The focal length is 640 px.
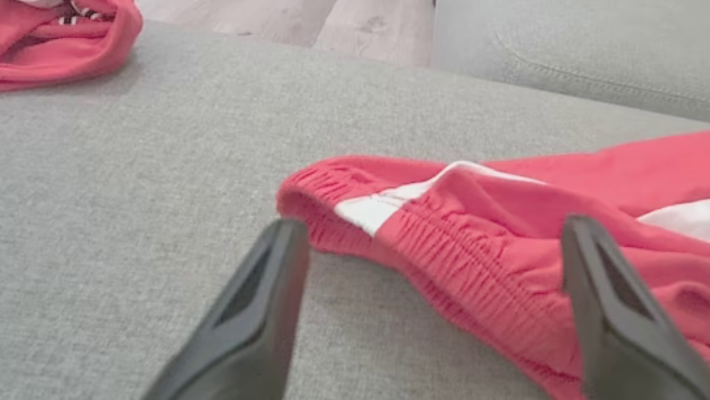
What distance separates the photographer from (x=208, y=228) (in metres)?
0.26

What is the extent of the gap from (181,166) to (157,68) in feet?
0.38

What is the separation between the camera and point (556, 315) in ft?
0.60

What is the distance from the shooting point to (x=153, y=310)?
0.22 meters

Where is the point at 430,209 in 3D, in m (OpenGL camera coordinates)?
(0.025, -0.003, -0.205)

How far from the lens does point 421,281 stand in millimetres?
226

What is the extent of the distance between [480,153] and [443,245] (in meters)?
0.15

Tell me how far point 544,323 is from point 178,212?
0.501ft

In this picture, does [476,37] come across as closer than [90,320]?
No

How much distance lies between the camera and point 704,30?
0.69 metres

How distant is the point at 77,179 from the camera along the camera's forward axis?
27.7 centimetres

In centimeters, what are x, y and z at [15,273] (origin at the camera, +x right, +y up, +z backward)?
(-11.5, -2.5, -23.1)

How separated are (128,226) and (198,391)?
7.57 inches

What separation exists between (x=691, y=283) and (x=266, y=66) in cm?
29.4

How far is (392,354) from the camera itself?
216 mm

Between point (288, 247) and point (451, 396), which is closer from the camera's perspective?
point (288, 247)

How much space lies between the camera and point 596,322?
83 mm

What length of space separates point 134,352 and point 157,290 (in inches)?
1.04

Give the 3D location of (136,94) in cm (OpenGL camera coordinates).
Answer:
(-11.2, 5.5, -34.6)

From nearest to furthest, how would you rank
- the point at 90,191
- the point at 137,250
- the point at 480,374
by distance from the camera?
the point at 480,374 < the point at 137,250 < the point at 90,191

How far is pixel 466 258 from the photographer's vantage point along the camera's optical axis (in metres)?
0.19

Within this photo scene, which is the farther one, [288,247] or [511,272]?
[511,272]

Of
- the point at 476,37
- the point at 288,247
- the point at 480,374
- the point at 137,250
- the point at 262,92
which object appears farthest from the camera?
the point at 476,37
